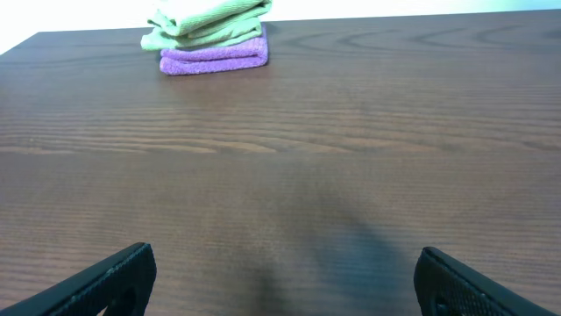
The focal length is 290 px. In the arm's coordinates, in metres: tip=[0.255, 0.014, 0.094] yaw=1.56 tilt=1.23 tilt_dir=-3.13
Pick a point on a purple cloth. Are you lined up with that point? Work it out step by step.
Purple cloth: at (246, 55)
Where the gripper would land, going straight down: below the picture
Gap right in the picture: about -0.059 m
Gap up in the picture: about 0.345 m
Picture right, in the arm's axes = (cos(yaw), sin(yaw)) = (cos(1.56), sin(1.56)) = (0.011, 1.000)
Picture up, in the arm's axes = (-sin(yaw), cos(yaw)) = (-1.000, 0.011)
Move = gap right * picture right + gap up * picture up = -0.059 * (0.011, 1.000) + 0.345 * (-1.000, 0.011) = (-0.346, -0.055) m
Goal = tip + move = (0.255, 0.014) + (-0.346, -0.055) = (-0.091, -0.041) m
Distance to move = sqrt((-0.346)^2 + (-0.055)^2) = 0.350 m
Lined up (within 0.02 m)? 0.350 >= 0.02, so no
